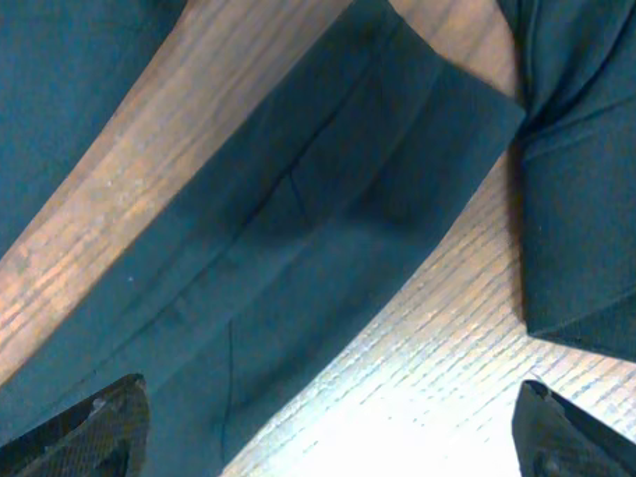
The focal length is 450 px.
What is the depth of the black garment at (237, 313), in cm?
19.7
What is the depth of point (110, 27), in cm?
20.1
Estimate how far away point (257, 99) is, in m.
0.19
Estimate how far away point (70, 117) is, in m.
0.20
